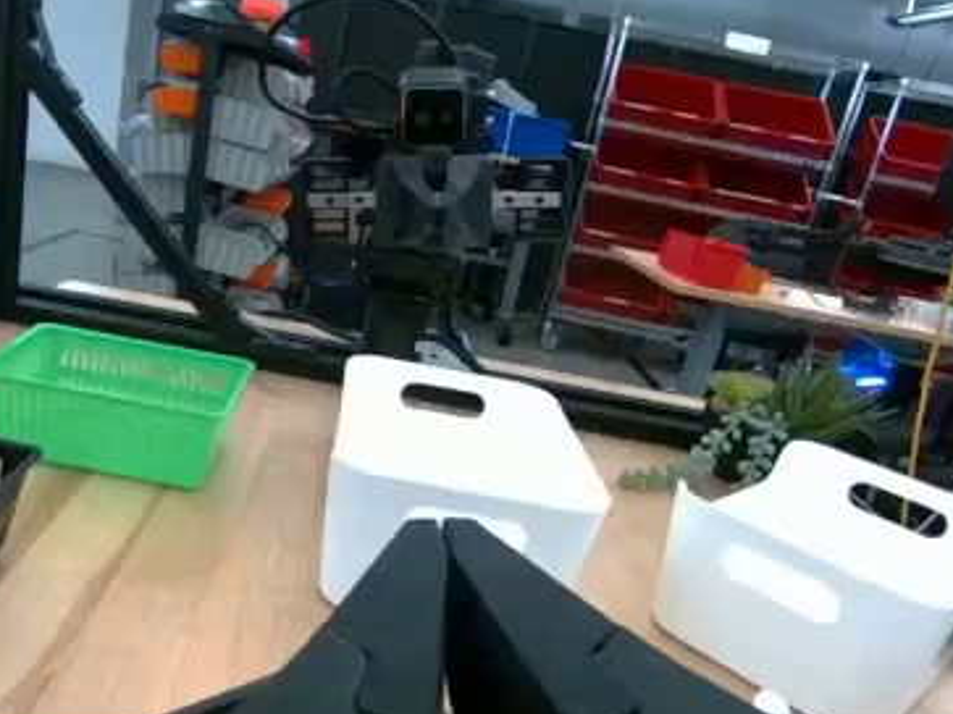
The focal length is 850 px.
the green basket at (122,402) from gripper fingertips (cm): 40
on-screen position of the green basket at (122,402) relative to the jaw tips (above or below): above
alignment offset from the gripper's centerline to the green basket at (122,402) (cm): left 14 / down 11
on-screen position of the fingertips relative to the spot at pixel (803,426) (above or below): below
